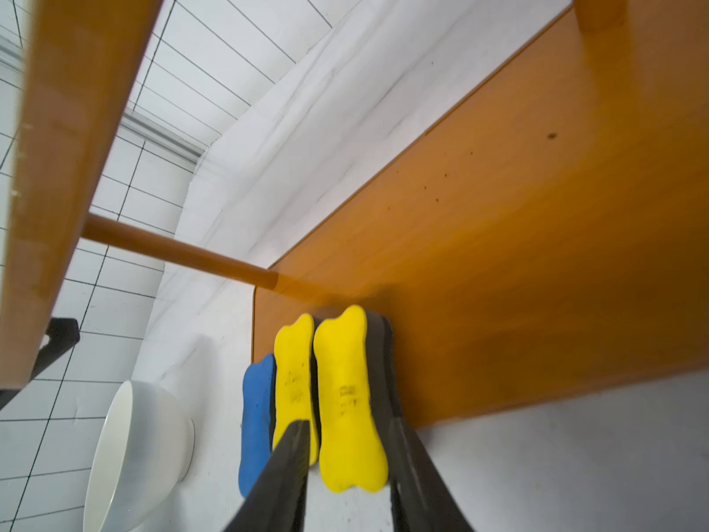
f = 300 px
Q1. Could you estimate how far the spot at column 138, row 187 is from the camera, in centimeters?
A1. Approx. 61.8 centimeters

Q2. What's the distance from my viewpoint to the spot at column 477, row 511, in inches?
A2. Approx. 4.4 inches

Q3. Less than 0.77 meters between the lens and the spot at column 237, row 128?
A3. Yes

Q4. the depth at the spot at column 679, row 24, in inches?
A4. Approx. 4.2 inches

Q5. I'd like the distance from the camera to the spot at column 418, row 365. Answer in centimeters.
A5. Approx. 13.9 centimeters

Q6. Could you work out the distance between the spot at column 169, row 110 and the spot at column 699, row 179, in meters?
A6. Approx. 0.707 meters

